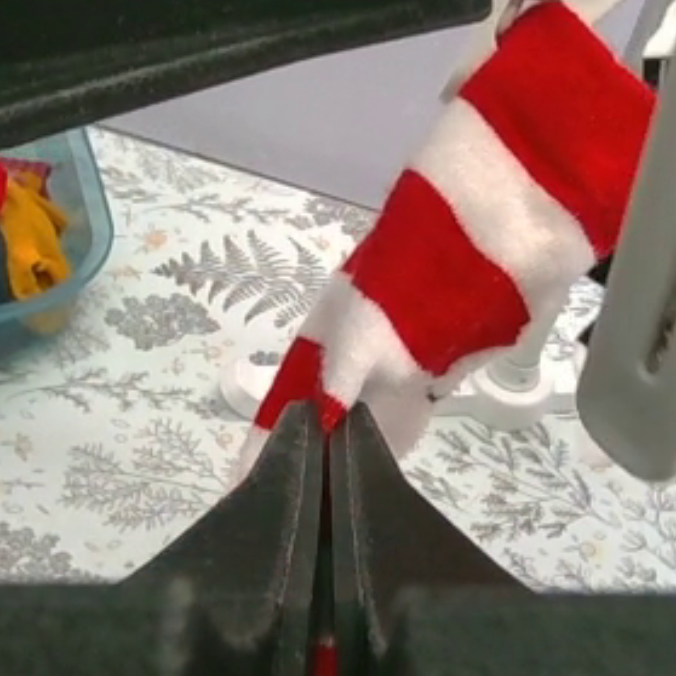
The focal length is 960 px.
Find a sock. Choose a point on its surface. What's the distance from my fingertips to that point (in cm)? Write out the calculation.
Where the fingertips would meet: pixel (328, 426), depth ~ 14.9 cm
Sock: pixel (507, 207), depth ~ 13.5 cm
Ahead = object depth - fingertip depth = 13.5 - 14.9 = -1.4 cm
Right of the fingertips ~ 2.5 cm
Down from the fingertips ~ -3.3 cm
Total distance = sqrt(ahead**2 + right**2 + down**2) = sqrt((-1.4)**2 + 2.5**2 + (-3.3)**2) = 4.4 cm
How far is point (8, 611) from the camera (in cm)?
3.4
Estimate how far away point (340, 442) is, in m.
0.123
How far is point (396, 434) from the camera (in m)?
0.144
